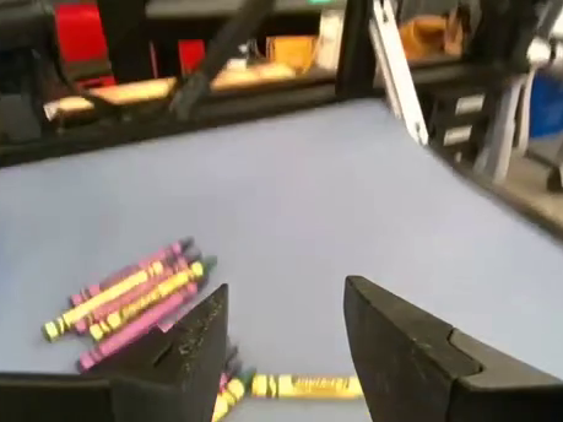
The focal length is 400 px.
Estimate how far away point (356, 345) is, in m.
0.092
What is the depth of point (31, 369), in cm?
21.0
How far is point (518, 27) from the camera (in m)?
0.505
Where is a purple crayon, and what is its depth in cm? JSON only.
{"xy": [172, 250], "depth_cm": 27.2}
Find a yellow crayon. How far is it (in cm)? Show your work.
Location: (55, 326)
Edge pixels: (46, 333), (164, 265)
Span in pixels = √((164 − 46)² + (333 − 265)²) = 136 px
True span ≈ 7.8 cm
Distance from the camera = focal length × true span / span in pixels = 400 × 7.8 / 136 = 22.9 cm
